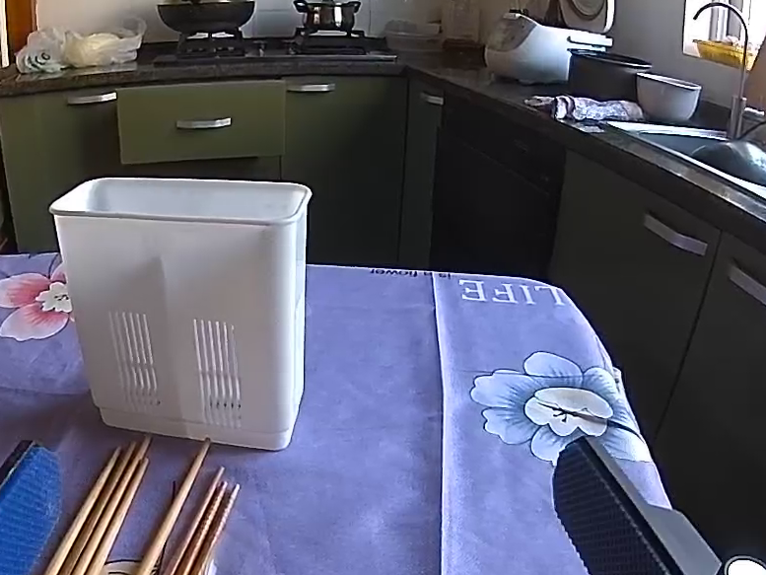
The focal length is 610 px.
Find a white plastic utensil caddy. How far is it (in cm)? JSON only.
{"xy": [186, 274], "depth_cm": 31.8}
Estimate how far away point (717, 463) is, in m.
0.636
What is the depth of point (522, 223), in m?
1.169
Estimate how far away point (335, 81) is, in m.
1.719
